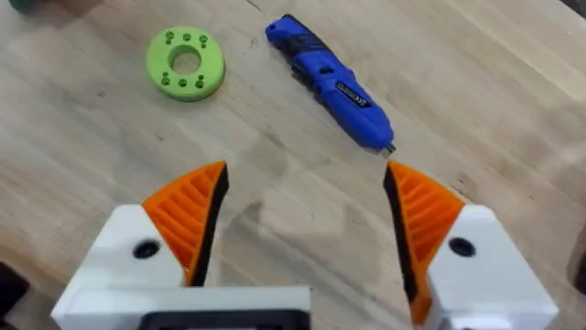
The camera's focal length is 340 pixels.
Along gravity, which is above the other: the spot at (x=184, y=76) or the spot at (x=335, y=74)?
The spot at (x=335, y=74).
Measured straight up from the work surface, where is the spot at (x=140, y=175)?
0.0 inches.
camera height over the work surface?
15.9 inches.
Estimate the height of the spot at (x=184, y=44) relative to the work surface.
0.8 inches.
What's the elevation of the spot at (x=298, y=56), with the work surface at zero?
1.3 inches.
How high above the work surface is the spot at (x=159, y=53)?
0.7 inches.
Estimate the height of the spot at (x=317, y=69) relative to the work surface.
1.5 inches.
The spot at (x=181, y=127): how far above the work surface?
0.0 inches.
